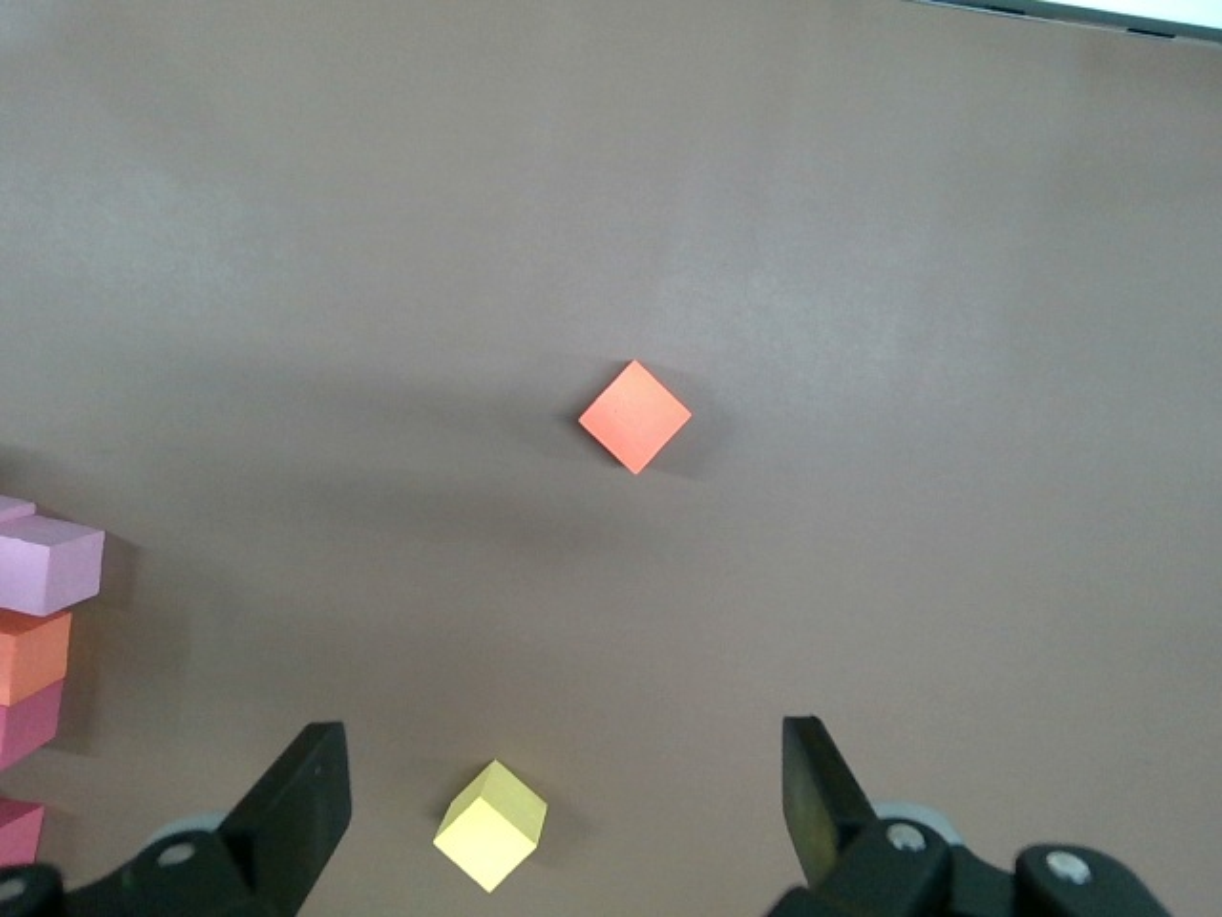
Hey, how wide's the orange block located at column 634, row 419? Maybe 57 millimetres.
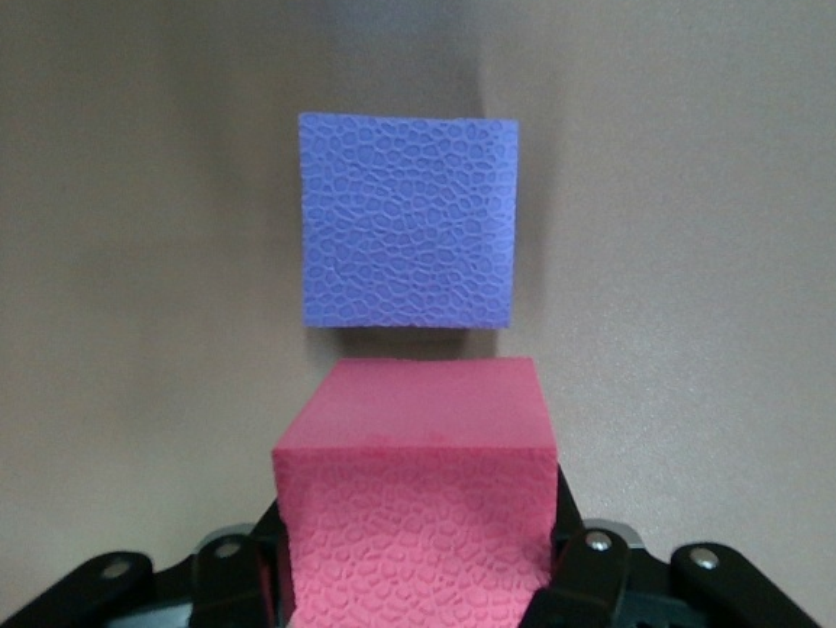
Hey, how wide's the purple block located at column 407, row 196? Maybe 57 millimetres.
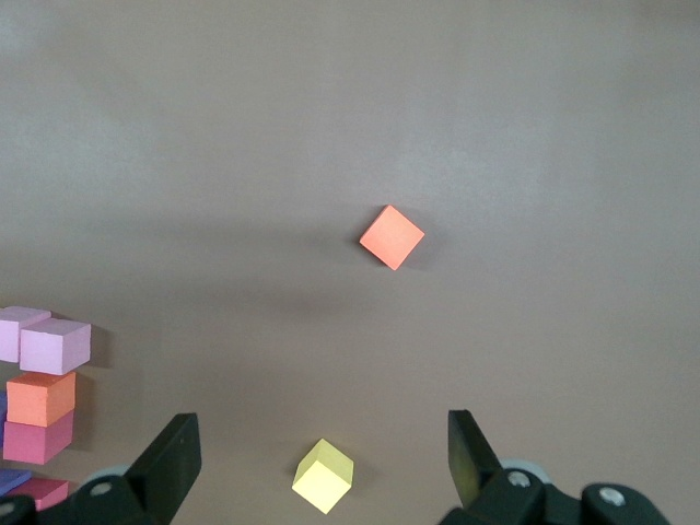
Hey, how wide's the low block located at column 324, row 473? Maybe 80 millimetres.
